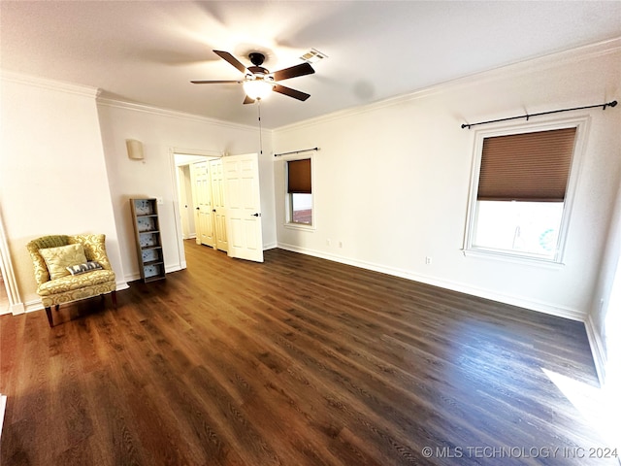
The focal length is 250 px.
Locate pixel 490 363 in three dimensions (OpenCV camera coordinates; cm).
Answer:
(153, 111, 214)

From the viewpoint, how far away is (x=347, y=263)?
4812 millimetres

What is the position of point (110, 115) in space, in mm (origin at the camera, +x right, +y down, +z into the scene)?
(-2942, -1731, 3705)

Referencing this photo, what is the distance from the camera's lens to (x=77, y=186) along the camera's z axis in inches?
130

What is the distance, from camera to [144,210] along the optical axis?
13.8ft

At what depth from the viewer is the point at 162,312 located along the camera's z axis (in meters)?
3.08

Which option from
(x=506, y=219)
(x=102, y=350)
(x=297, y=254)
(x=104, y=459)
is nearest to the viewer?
(x=104, y=459)

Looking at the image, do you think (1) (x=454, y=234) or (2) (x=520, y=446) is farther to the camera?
(1) (x=454, y=234)

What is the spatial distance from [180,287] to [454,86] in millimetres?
4705

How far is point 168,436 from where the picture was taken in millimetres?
1543

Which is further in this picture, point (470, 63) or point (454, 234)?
point (454, 234)

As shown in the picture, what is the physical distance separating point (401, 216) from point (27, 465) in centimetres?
422

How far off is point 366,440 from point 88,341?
8.96ft

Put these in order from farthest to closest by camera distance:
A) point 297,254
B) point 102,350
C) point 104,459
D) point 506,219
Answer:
point 297,254
point 506,219
point 102,350
point 104,459

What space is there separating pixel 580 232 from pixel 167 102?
18.1ft

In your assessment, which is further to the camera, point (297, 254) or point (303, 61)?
point (297, 254)

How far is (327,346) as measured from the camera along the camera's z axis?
239 cm

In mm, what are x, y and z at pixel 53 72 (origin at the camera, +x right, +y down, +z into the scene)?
(-2829, -1770, 2781)

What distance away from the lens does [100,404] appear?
5.84ft

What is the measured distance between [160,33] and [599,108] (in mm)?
4099

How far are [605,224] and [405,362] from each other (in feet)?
8.11

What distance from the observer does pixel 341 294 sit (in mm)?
3492

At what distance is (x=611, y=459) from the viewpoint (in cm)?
140
